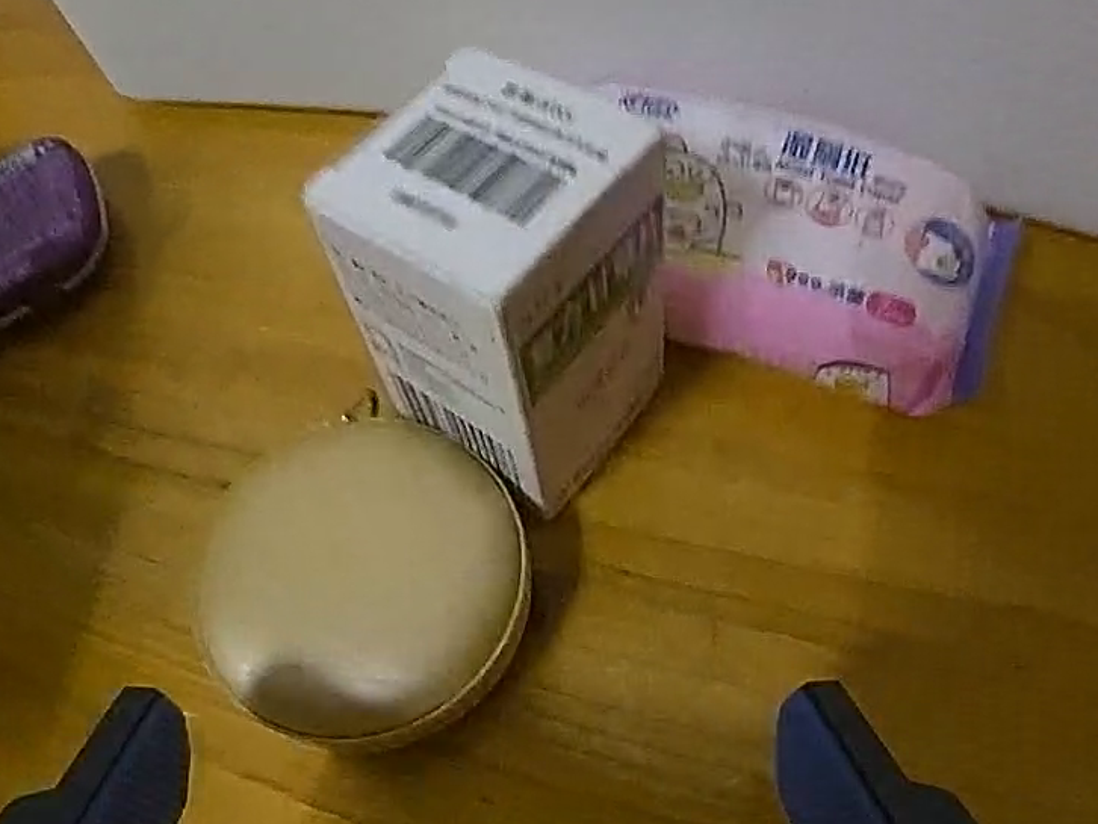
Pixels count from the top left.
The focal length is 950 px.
If the image centre were the origin and the x-axis pointed left, would the pink wipes pack's x value be positive or negative? Negative.
Is a leftward sweep from the image centre the one that risks meeting the pink wipes pack? No.
